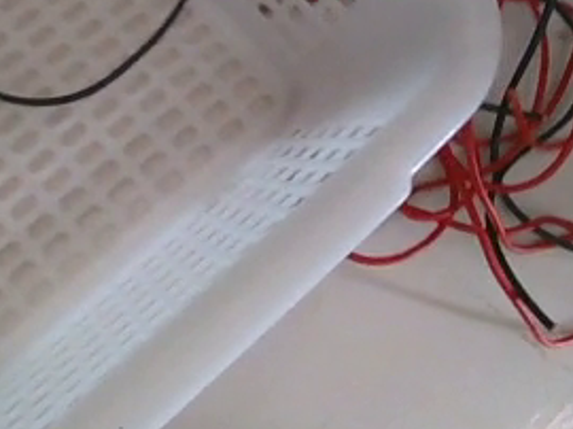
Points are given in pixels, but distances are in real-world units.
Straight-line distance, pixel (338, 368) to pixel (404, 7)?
143mm
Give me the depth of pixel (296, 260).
223mm
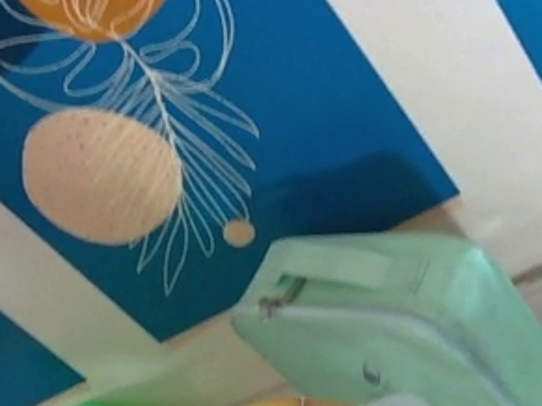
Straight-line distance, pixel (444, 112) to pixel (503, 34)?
94mm
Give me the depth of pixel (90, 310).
888mm
